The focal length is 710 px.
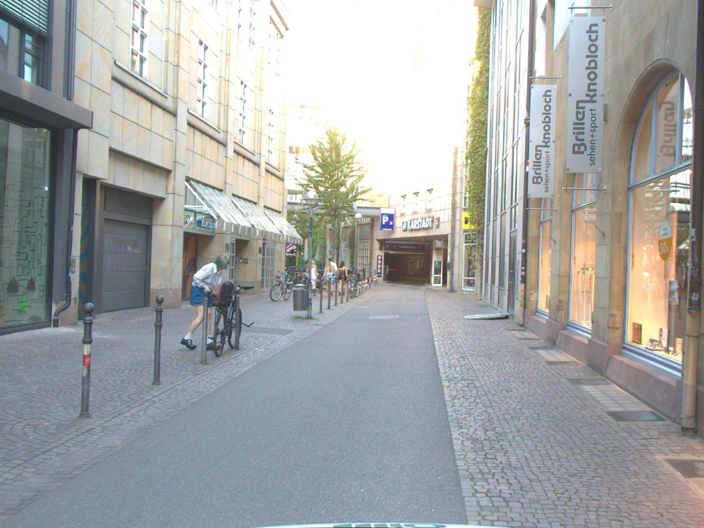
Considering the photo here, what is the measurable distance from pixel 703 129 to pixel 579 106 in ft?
13.1

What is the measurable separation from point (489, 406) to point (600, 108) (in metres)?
4.87

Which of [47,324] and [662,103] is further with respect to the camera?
[47,324]

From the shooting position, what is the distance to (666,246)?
8.37 m

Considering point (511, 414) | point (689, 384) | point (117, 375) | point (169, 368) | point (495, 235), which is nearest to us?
point (689, 384)

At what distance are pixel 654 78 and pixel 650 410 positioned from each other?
12.4ft

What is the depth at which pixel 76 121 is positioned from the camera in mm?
13539

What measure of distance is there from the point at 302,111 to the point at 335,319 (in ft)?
108

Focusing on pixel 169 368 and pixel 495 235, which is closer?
pixel 169 368

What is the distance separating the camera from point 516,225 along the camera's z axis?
20.1 meters

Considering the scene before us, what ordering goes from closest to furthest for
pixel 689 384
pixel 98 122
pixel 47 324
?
pixel 689 384 < pixel 47 324 < pixel 98 122

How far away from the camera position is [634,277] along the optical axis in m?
9.66

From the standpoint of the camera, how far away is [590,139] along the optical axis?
10.2 metres

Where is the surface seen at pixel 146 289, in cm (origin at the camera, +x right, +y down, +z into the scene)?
(-603, 72, 2085)

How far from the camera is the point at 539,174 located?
14.1 m

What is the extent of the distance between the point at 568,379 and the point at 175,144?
48.3 ft

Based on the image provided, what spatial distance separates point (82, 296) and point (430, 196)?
1259 inches

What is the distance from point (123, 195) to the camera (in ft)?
61.9

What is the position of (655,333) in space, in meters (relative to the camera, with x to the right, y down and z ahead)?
(4.16, 0.91, 9.73)

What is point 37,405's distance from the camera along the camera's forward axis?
732 cm

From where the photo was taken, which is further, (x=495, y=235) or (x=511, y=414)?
(x=495, y=235)

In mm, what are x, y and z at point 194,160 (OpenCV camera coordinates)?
(-5032, -3144, 22667)

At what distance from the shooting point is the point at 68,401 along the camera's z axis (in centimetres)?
763
